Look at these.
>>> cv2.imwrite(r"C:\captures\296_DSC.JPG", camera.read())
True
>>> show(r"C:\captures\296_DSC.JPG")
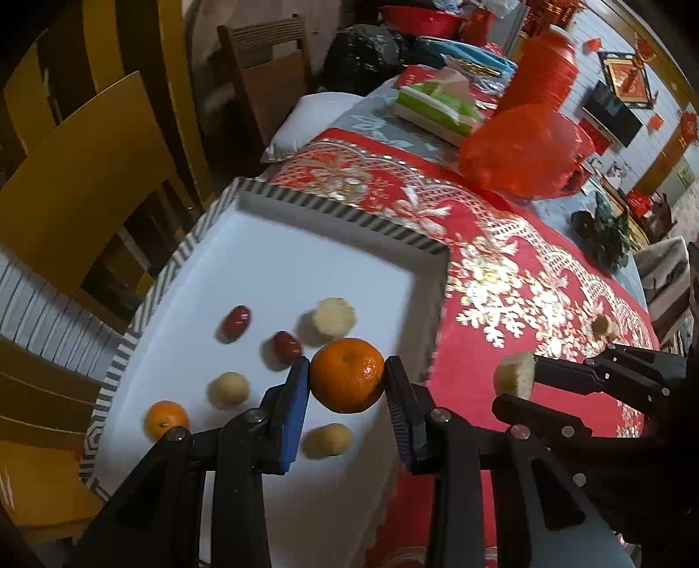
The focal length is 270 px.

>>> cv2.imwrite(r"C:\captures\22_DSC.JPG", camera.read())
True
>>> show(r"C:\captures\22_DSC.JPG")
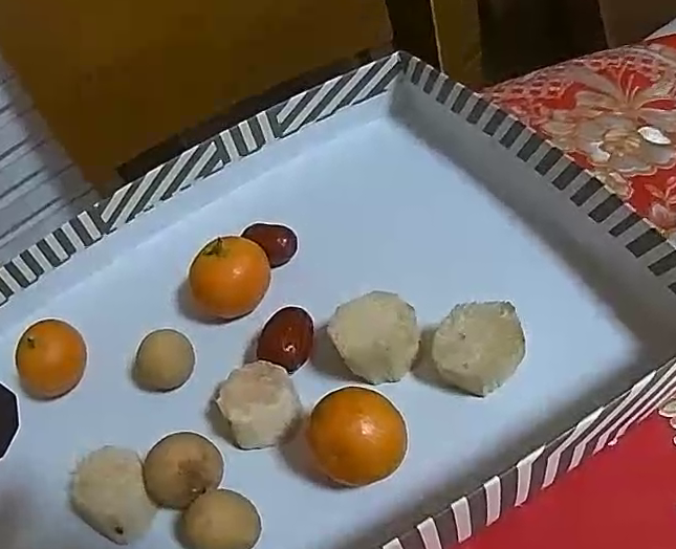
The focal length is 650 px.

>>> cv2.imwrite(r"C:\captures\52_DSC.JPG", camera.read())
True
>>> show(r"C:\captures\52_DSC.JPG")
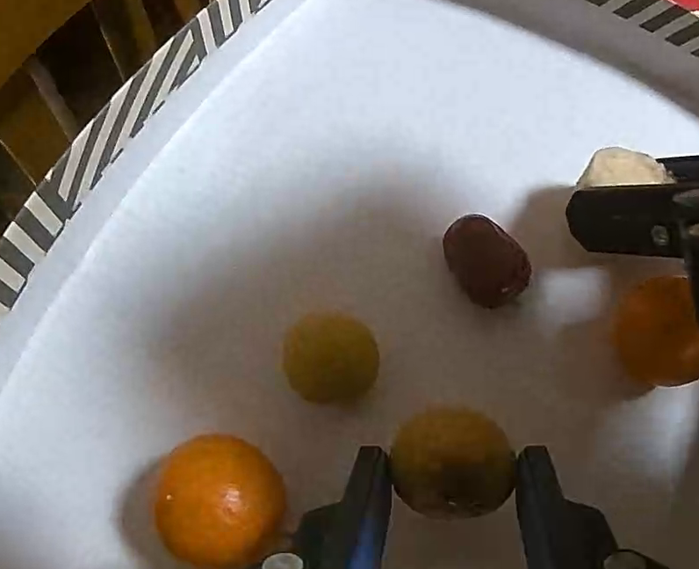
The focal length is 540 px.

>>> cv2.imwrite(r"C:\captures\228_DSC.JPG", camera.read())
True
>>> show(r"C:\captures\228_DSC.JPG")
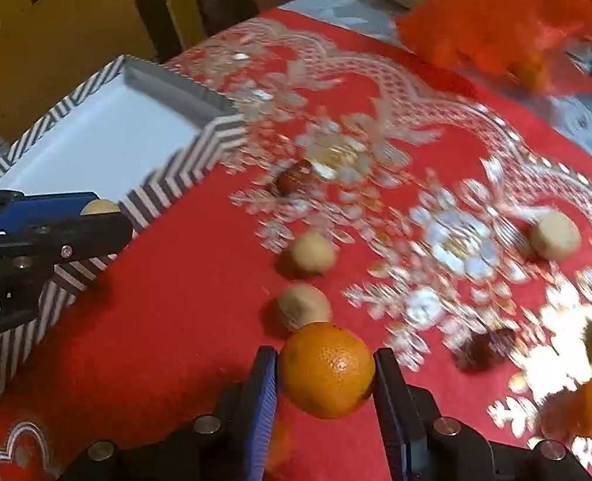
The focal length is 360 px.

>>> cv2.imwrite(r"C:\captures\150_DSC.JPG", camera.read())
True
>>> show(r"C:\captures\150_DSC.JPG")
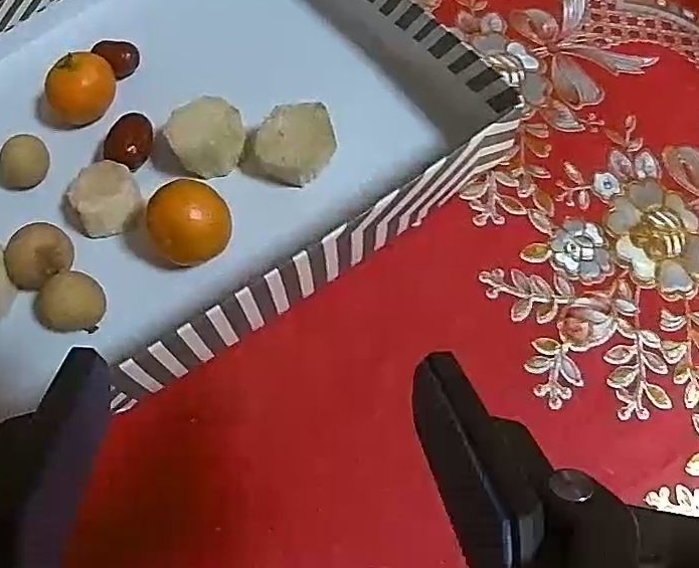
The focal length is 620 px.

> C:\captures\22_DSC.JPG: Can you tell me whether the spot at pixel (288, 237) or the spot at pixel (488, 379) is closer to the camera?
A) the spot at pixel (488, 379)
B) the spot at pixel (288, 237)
A
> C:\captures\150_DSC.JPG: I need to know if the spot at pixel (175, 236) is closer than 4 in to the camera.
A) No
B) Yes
A
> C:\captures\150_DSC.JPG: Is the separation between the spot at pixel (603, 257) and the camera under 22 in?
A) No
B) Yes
B
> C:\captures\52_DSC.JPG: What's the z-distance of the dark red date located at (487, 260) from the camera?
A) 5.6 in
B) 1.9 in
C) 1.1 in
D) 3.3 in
A
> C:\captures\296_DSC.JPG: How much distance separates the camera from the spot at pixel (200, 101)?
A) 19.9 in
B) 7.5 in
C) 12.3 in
A
